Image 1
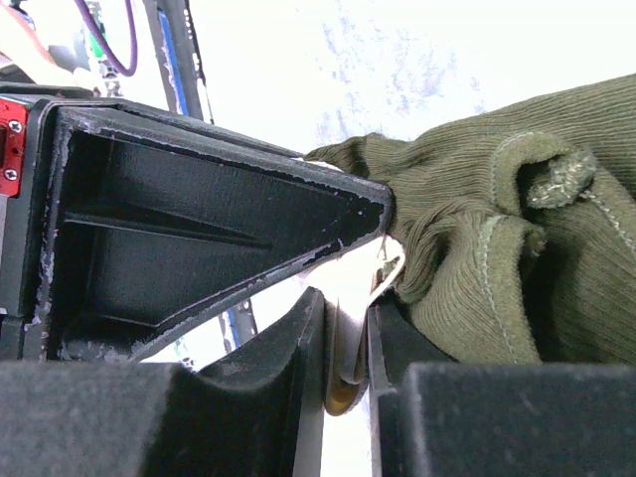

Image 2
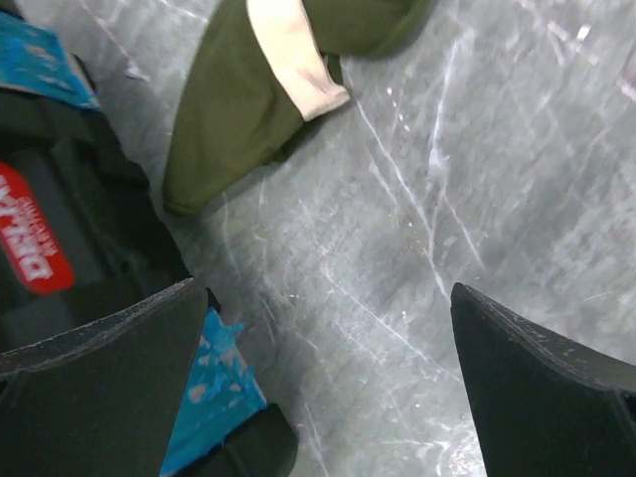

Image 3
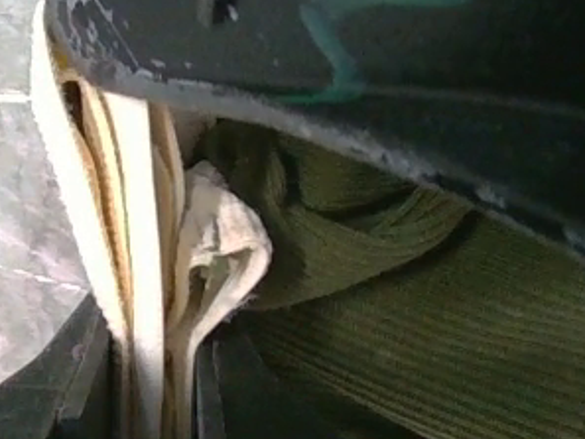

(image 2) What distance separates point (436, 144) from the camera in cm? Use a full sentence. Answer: Relative to the camera, point (436, 144) sits at a depth of 29.2 centimetres.
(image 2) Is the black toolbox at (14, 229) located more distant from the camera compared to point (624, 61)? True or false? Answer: False.
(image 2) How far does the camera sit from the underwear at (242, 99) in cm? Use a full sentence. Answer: From the lens, the underwear at (242, 99) is about 30.5 centimetres away.
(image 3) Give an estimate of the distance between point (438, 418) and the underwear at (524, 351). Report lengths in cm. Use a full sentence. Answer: The estimated distance from the underwear at (524, 351) to point (438, 418) is 1.7 centimetres.
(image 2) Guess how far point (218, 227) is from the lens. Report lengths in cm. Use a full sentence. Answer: Seen from the camera, point (218, 227) lies at a depth of 34.3 centimetres.
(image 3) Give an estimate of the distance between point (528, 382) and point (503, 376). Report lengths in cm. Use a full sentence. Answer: Point (503, 376) lies at a distance from point (528, 382) of about 0.4 centimetres.
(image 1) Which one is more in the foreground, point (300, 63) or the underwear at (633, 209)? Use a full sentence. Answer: Between the underwear at (633, 209) and point (300, 63), the nearer to the camera turns out to be the underwear at (633, 209).
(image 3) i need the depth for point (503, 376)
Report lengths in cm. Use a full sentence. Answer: The scene depth at point (503, 376) is 13.1 centimetres.
